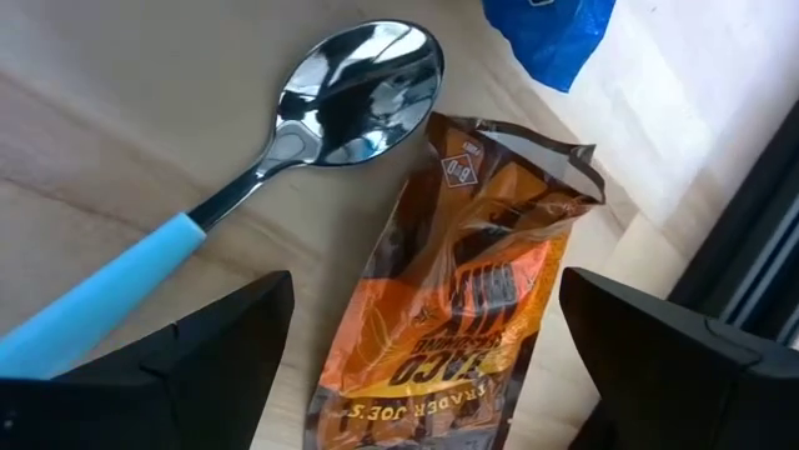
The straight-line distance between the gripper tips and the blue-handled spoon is 5.6 centimetres.
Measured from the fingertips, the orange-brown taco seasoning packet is 0.8 centimetres away.
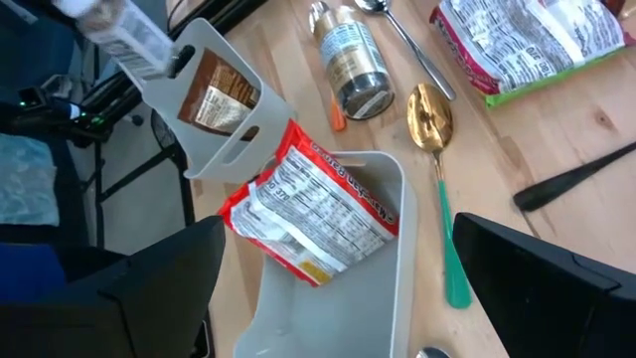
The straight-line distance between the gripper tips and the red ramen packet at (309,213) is 16.6 centimetres.
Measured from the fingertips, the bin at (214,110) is 27.4 centimetres away.
